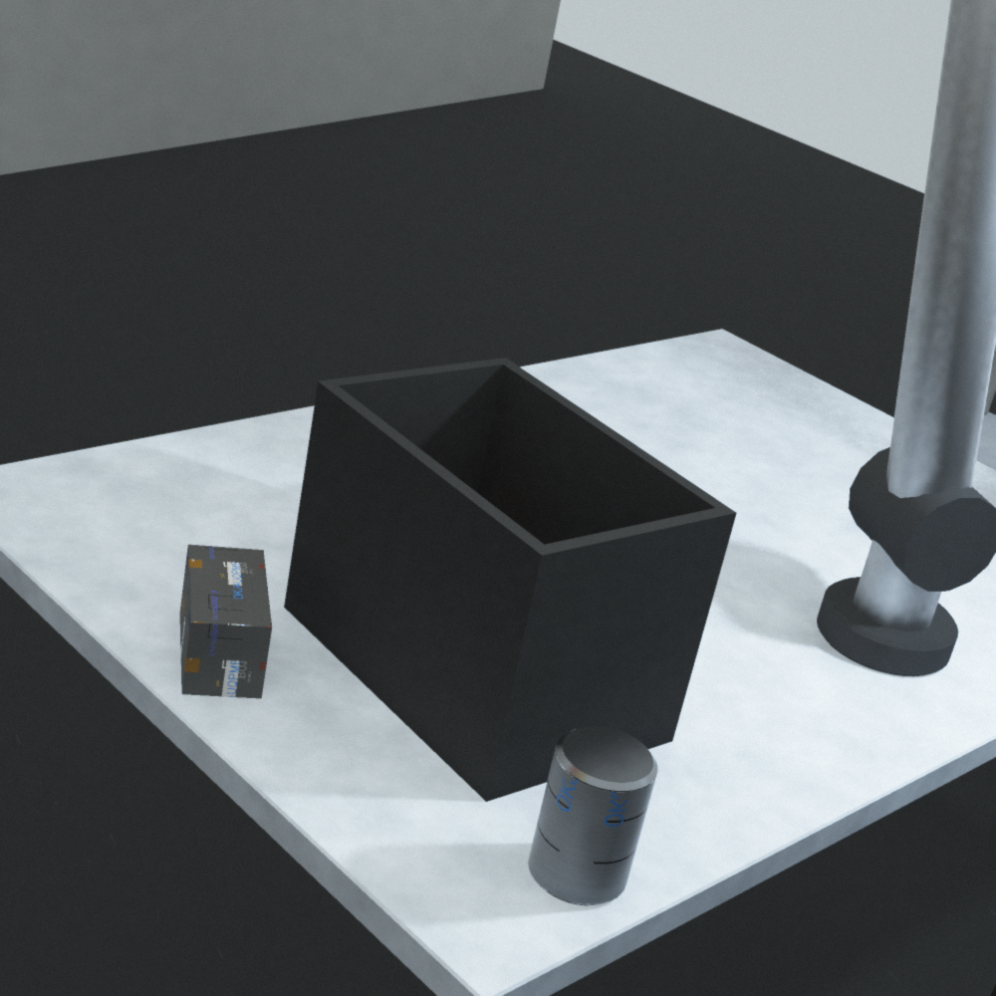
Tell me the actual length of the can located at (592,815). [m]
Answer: 0.13 m
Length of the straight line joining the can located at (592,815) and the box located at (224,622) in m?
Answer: 0.34 m
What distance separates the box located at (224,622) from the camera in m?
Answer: 1.35 m
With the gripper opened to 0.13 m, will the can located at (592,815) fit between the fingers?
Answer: Yes
